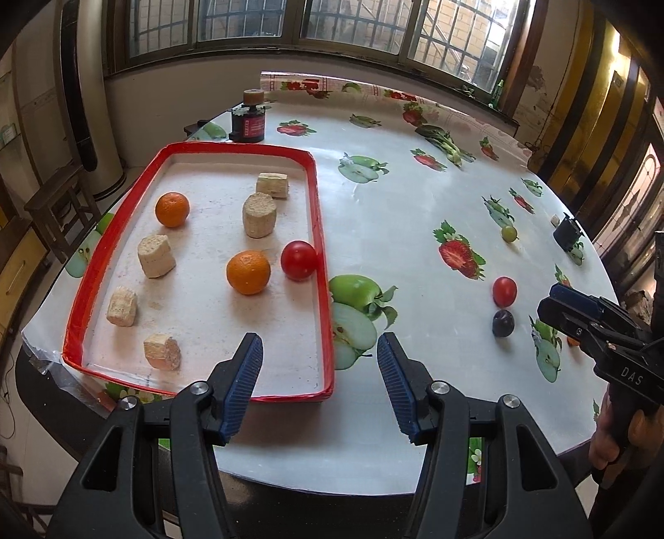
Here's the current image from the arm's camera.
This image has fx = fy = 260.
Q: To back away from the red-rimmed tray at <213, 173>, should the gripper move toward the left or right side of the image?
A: Right.
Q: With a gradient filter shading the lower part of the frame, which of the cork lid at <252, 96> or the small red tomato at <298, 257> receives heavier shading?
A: The small red tomato.
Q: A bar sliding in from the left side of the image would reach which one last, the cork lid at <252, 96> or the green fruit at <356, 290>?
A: The green fruit.
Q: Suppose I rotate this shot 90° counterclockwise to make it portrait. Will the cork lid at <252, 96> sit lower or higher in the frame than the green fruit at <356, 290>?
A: Lower.
